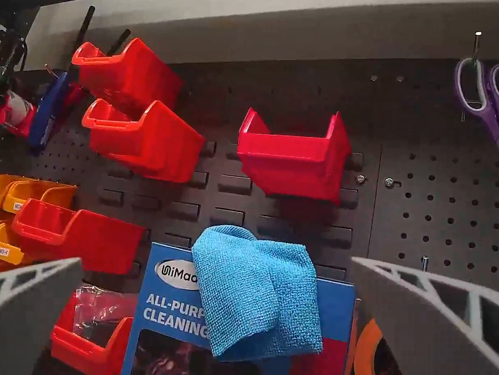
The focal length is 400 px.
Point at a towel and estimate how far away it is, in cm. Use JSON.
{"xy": [258, 285], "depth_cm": 29.7}
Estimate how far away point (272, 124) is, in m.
0.59
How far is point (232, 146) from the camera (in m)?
0.61
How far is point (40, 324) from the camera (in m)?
0.09
